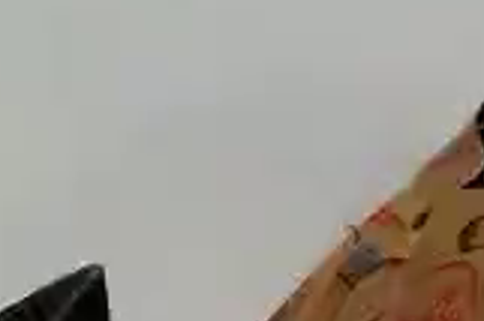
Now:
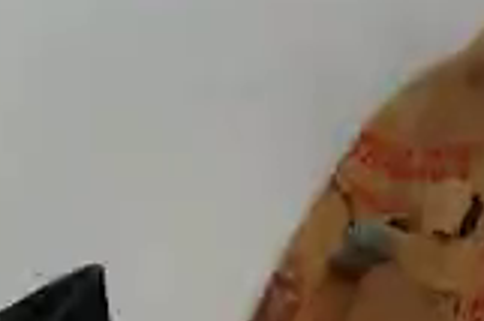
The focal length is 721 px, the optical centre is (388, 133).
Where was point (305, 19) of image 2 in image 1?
[363, 122]
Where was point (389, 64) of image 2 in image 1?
[415, 165]
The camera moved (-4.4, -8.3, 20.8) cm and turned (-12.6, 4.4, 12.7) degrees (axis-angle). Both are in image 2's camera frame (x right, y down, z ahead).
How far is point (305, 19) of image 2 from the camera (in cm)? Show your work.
Same point in image 1: (363, 122)
Lens distortion: small
Corrected for the turn = (363, 122) rotated by (12.6, -4.4, -12.7) degrees = (286, -27)
Parallax in y = -27 - 19 = -46 px
Pixels from centre = -27 - 133 = -160 px
Depth = (focal length × move down - pixels from centre × move ahead) / parallax = (721 × (-8.3) - (-160) × 20.8) / (-46) = (-5984.3 - (-3328)) / (-46) = -2656.3 / (-46) = 57.7 cm
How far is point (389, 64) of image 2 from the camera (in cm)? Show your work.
Same point in image 1: (415, 165)
Lens distortion: small
Corrected for the turn = (415, 165) rotated by (12.6, -4.4, -12.7) degrees = (349, 6)
Parallax in y = 6 - 64 = -58 px
Pixels from centre = 6 - 133 = -127 px
Depth = (focal length × move down - pixels from centre × move ahead) / parallax = (721 × (-8.3) - (-127) × 20.8) / (-58) = (-5984.3 - (-2641.6)) / (-58) = -3342.7 / (-58) = 57.6 cm
